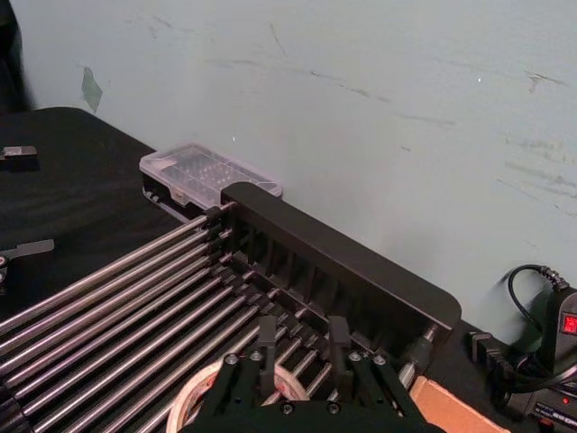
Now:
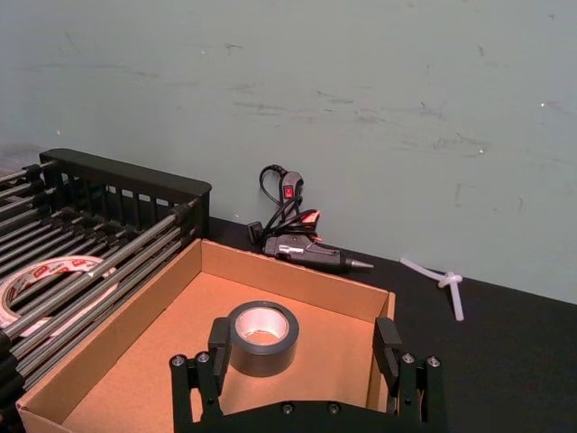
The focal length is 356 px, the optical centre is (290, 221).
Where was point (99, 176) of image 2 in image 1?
[295, 245]
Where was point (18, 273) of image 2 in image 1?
[190, 385]
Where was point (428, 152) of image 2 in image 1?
out of view
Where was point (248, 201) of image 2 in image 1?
[472, 292]
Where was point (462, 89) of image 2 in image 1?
out of view
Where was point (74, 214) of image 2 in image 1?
[246, 265]
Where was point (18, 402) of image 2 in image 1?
out of view
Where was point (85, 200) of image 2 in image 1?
[261, 252]
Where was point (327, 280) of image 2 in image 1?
out of view
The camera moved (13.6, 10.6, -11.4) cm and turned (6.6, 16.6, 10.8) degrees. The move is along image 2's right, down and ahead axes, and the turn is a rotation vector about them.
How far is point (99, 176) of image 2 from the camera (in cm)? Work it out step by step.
Match in image 1: (295, 245)
Lens distortion: small
Without the rotation = (295, 245) rotated by (-6.6, -16.6, -10.8) degrees = (198, 297)
Parallax in y = 297 - 176 = 121 px
Pixels from centre = 297 - 221 = 76 px
Depth = (focal length * move down - pixels from centre * move ahead) / parallax = (356 * 10.6 - 76 * (-11.4)) / 121 = (3773.6 - (-866.4)) / 121 = 4640 / 121 = 38.3 cm
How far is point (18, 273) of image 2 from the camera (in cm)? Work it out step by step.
Match in image 1: (190, 385)
Lens distortion: small
Without the rotation = (190, 385) rotated by (-6.6, -16.6, -10.8) degrees = (99, 494)
Parallax in y = 494 - 273 = 221 px
Pixels from centre = 494 - 221 = 273 px
Depth = (focal length * move down - pixels from centre * move ahead) / parallax = (356 * 10.6 - 273 * (-11.4)) / 221 = (3773.6 - (-3112.2)) / 221 = 6885.8 / 221 = 31.2 cm
